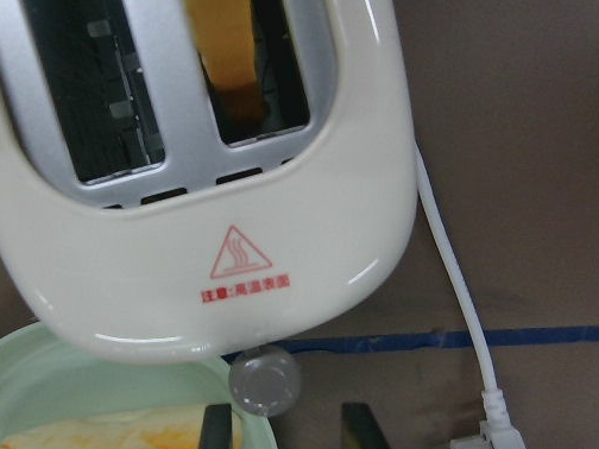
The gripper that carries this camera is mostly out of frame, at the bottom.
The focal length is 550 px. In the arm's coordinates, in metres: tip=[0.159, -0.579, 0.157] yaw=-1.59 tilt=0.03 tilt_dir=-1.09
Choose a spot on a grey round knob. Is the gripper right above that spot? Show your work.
Grey round knob: at (264, 383)
Going straight down, the gripper lands at: (280, 410)
Error right in the picture: about -0.005 m
Error up in the picture: about 0.010 m
Picture right, in the arm's axes = (cos(yaw), sin(yaw)) = (cos(-1.59), sin(-1.59)) = (-0.019, -1.000)
Picture up, in the arm's axes = (-sin(yaw), cos(yaw)) = (1.000, -0.019)
Move = error right * picture right + error up * picture up = -0.005 * (-0.019, -1.000) + 0.010 * (1.000, -0.019) = (0.010, 0.005) m
New position = tip + move = (0.159, -0.579) + (0.010, 0.005) = (0.169, -0.574) m
Length of the move = sqrt(0.010^2 + 0.005^2) = 0.011 m
Lined up (within 0.02 m)? 0.011 < 0.02, so yes
